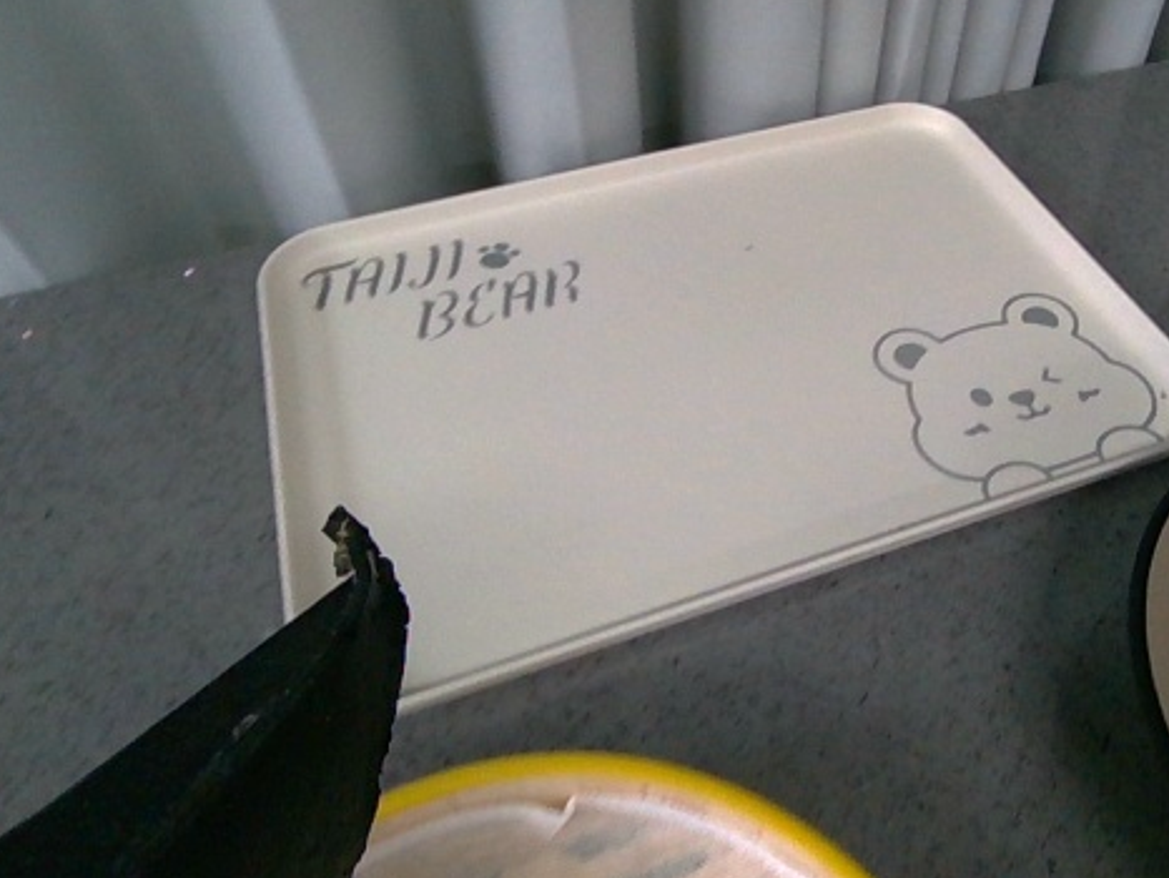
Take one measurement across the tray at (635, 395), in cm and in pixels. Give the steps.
Physical size: about 39.1 cm
Opposite edges: (276, 498), (1066, 235)
Size in the image = sqrt((1066 - 276)^2 + (498 - 235)^2) = 833 px
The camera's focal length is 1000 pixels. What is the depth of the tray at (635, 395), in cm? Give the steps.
Distance = focal length * physical size / size in the image = 1000 * 39.1 / 833 = 46.9 cm
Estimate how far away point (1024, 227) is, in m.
0.531
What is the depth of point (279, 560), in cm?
38.8
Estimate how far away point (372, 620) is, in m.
0.090
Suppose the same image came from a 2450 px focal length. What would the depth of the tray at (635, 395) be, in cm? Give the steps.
Distance = focal length * physical size / size in the image = 2450 * 39.1 / 833 = 115.0 cm
